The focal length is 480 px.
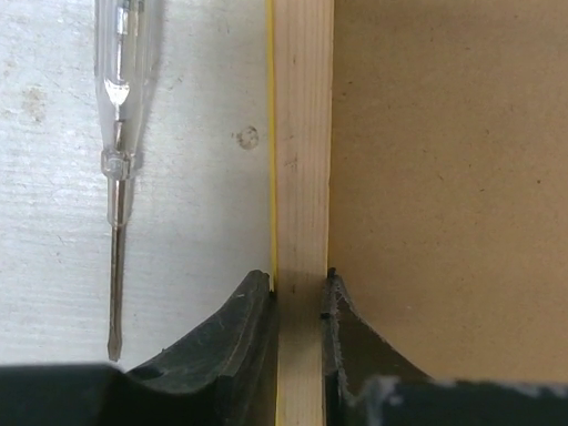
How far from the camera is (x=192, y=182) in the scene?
14.6 cm

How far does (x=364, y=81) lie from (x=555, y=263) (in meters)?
0.093

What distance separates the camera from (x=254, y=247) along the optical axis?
0.510 ft

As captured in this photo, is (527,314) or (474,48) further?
(527,314)

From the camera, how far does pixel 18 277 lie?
0.498ft

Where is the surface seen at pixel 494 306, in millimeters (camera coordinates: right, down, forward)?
(75, 33, 164)

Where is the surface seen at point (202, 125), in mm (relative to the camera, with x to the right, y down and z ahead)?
(-23, -25, 140)

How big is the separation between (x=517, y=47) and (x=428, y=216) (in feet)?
0.181

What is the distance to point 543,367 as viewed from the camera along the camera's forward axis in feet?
0.574

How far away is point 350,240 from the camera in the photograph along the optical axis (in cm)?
15.1

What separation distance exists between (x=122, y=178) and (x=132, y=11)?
45 millimetres

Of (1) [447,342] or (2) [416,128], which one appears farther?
(1) [447,342]

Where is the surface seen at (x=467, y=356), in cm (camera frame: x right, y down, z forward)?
(6.8, 5.3, 17.1)

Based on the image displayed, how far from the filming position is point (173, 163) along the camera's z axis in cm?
14.4

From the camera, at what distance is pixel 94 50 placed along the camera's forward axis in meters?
0.131

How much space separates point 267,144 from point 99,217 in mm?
55

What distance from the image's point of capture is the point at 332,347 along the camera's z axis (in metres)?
0.087

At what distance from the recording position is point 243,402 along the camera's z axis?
6.2 cm

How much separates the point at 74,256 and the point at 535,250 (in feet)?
0.491

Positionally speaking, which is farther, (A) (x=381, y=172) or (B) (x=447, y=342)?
(B) (x=447, y=342)

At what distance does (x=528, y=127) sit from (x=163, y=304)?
0.128 metres
